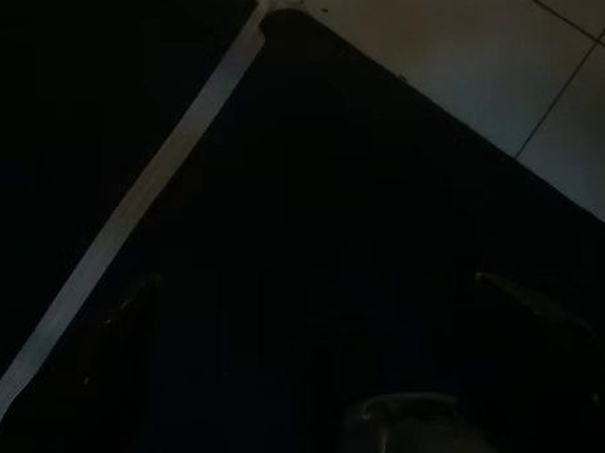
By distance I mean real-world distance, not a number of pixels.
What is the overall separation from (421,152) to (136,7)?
0.384 m

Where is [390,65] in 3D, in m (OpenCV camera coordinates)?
(0.104, -0.192, 0.635)

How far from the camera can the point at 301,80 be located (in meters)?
0.632

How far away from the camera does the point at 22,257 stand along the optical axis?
0.613 m

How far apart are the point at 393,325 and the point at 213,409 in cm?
23.1

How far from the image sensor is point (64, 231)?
2.021 ft

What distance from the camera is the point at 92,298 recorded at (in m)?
0.609

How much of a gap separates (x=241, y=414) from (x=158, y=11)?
490 mm

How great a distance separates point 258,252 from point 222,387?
162mm

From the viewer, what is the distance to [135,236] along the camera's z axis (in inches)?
24.28

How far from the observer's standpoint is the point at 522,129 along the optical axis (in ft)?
2.076

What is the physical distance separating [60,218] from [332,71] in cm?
36.9

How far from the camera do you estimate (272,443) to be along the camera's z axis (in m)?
0.596

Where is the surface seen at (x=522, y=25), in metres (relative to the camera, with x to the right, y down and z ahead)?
(0.264, -0.242, 0.643)

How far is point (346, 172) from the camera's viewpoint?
0.625m

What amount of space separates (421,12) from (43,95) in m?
0.466

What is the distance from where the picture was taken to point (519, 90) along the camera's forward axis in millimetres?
637

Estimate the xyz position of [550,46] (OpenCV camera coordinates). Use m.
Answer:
(0.298, -0.216, 0.642)
